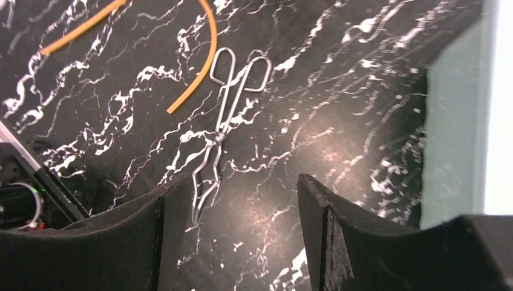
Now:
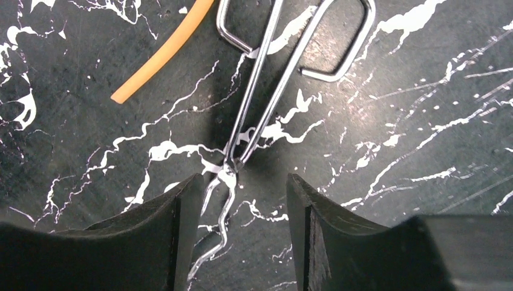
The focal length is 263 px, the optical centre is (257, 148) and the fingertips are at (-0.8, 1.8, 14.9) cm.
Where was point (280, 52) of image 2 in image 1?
[236, 84]
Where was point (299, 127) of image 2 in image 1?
[250, 115]
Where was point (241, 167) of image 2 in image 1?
[223, 138]
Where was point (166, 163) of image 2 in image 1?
[188, 143]
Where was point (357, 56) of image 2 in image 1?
[268, 81]
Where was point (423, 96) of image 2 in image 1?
[302, 93]
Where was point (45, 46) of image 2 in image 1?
[143, 95]
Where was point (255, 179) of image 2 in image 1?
[232, 147]
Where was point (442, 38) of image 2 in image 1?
[302, 69]
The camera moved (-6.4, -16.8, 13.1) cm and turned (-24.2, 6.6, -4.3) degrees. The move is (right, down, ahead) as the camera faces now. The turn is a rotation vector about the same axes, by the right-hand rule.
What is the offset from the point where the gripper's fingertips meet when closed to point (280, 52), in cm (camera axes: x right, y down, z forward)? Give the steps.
Same point in image 1: (236, 84)
Lens distortion: small
With the camera's turn undone = (236, 84) rotated by (24.2, -6.6, 4.3) degrees = (207, -63)
Shift in y = -63 - 52 = -115 px
Pixels from centre = -63 - 148 = -211 px
Depth = (focal length · move down - pixels from centre · move ahead) / shift = (263 · (-16.8) - (-211) · 13.1) / (-115) = (-4418.4 - (-2764.1)) / (-115) = -1654.3 / (-115) = 14.4 cm
Right of the camera = (x - centre x) · depth / focal length = (280 - 257) · 14.4 / 263 = 1.3 cm
Down from the camera = (y - centre y) · depth / focal length = (52 - 148) · 14.4 / 263 = -5.3 cm
Offset = (right, down, depth) - fingertips = (1.3, -5.3, 14.4) - (-0.8, 1.8, 14.9) = (2.1, -7.1, -0.5) cm
Between the fingers? no
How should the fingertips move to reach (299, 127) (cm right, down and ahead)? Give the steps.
Same point in image 1: (250, 115)
Lens distortion: small
With the camera's turn undone = (250, 115) rotated by (24.2, -6.6, 4.3) degrees = (223, -15)
Shift in y = -15 - 127 = -142 px
Pixels from centre = -15 - 148 = -163 px
Depth = (focal length · move down - pixels from centre · move ahead) / shift = (263 · (-16.8) - (-163) · 13.1) / (-142) = (-4418.4 - (-2135.3)) / (-142) = -2283.1 / (-142) = 16.1 cm
Right of the camera = (x - centre x) · depth / focal length = (299 - 257) · 16.1 / 263 = 2.6 cm
Down from the camera = (y - centre y) · depth / focal length = (127 - 148) · 16.1 / 263 = -1.3 cm
Offset = (right, down, depth) - fingertips = (2.6, -1.3, 16.1) - (-0.8, 1.8, 14.9) = (3.4, -3.1, 1.2) cm
Between the fingers? no
